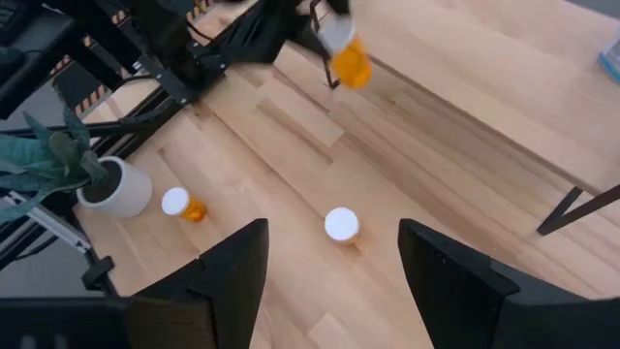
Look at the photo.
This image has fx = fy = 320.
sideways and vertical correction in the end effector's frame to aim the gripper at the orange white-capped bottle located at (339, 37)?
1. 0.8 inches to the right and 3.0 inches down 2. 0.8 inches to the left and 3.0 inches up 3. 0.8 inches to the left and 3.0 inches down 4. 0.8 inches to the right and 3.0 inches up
4.

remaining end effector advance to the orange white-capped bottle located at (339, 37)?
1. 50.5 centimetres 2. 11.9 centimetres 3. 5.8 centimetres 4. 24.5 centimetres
4.

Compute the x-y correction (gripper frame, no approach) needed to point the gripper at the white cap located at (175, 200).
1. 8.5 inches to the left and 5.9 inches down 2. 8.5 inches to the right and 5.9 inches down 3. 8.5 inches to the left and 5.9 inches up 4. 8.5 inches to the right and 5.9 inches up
1.

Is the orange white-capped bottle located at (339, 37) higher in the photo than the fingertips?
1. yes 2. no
1.

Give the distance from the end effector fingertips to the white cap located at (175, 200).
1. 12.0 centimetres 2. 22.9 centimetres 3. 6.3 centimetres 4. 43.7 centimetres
4.

